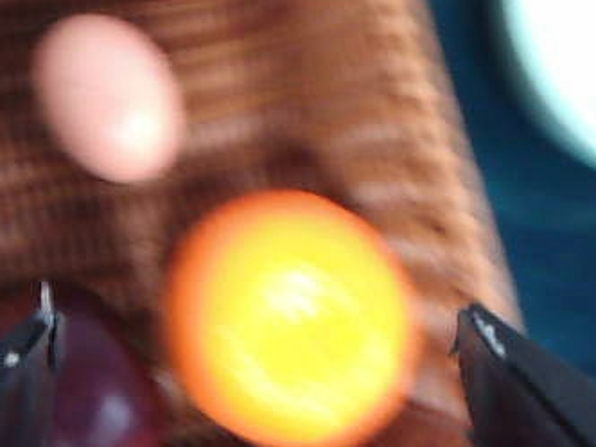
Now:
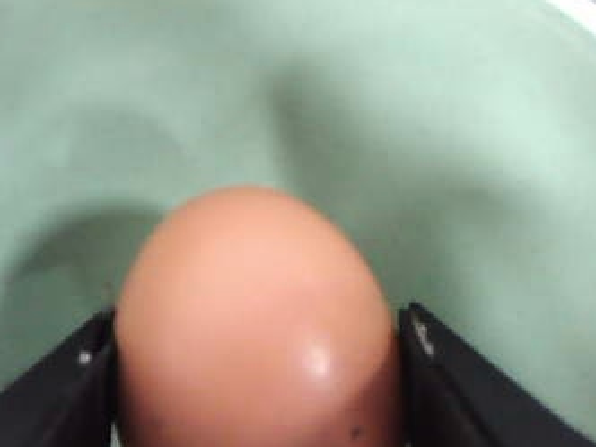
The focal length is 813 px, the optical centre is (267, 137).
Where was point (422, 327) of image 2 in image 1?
on the gripper
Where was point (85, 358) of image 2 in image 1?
on the gripper
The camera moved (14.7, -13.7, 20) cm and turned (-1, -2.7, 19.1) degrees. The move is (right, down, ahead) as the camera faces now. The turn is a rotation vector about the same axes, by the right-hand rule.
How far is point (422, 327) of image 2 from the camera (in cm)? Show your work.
Match in image 1: it moves with the camera, so can't triangulate
Depth by eye ≈ 11.8 cm
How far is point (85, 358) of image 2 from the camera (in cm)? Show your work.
Match in image 1: it moves with the camera, so can't triangulate
Depth by eye ≈ 10.9 cm
